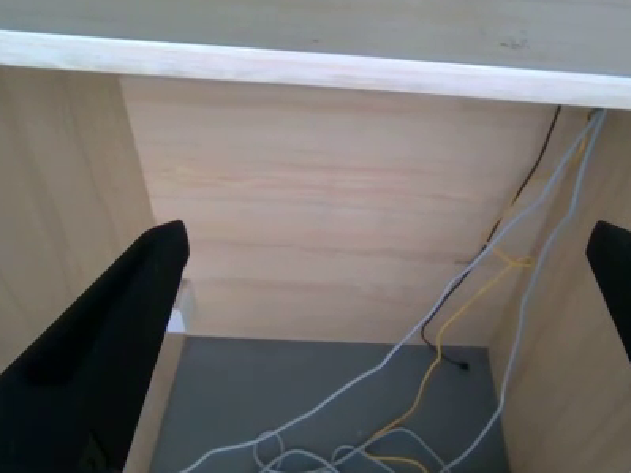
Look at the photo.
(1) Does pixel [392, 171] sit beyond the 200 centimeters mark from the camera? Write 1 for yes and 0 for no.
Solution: 0
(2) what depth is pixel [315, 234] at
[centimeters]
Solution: 106.2 centimeters.
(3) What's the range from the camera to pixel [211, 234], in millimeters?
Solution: 1075 millimeters.
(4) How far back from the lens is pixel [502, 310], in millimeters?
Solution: 1172 millimeters.
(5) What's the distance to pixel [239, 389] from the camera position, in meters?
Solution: 1.216 meters.
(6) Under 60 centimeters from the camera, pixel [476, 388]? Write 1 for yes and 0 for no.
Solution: 0
